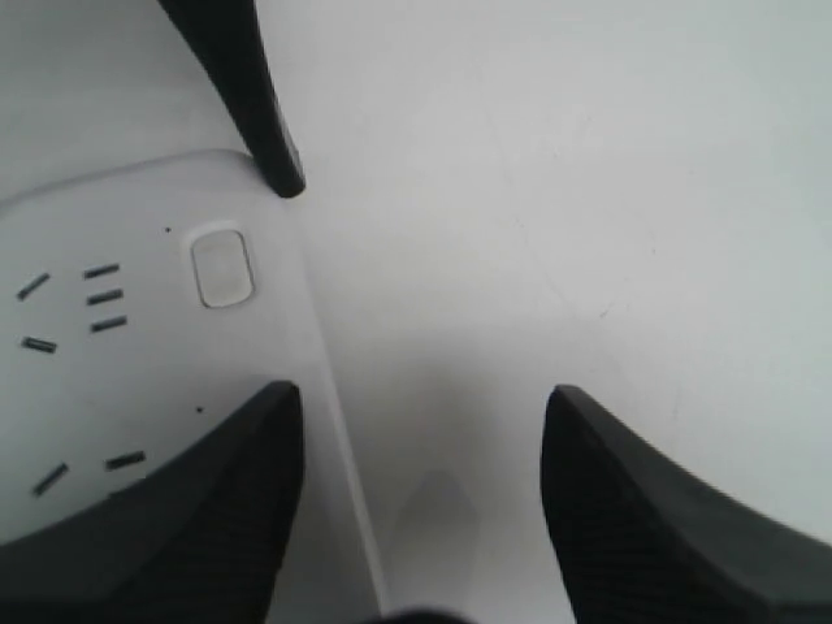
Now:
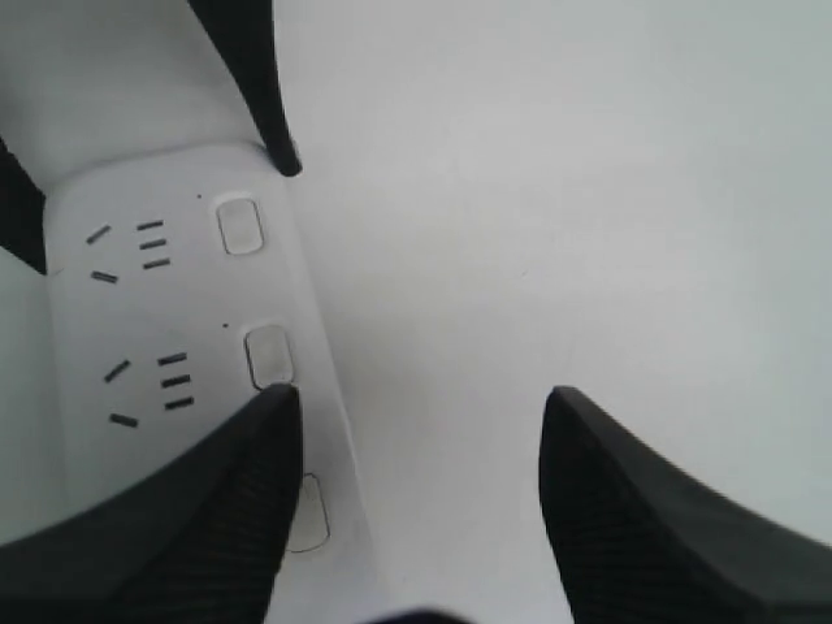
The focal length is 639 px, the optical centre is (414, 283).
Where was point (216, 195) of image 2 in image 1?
[190, 227]
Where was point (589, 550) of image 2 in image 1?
on the gripper
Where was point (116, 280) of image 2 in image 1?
[54, 348]
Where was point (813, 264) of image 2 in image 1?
out of view
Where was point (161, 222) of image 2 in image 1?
[117, 267]
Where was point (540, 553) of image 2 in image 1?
out of view
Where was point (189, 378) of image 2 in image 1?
hidden
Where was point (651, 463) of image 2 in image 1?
on the gripper
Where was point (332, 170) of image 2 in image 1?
[346, 187]
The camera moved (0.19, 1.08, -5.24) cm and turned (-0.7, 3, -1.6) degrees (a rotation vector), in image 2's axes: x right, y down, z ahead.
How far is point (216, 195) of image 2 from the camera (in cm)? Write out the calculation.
Same point in image 1: (190, 227)
Lens distortion: small
Without the rotation = (190, 227) rotated by (0.7, -3, 1.6) degrees = (153, 211)
Disparity in x = 153 - 216 = -63 px
Pixels from centre = 153 - 414 = -261 px
Depth = (focal length · move right - pixels from centre · move ahead) / disparity = (639 · 0.19 - (-261) · (-5.24)) / (-63) = (121.41 - 1367.64) / (-63) = -1246.23 / (-63) = 19.8 cm
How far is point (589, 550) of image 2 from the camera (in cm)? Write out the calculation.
Same point in image 1: it moves with the camera, so can't triangulate
Estimated depth ≈ 9.4 cm
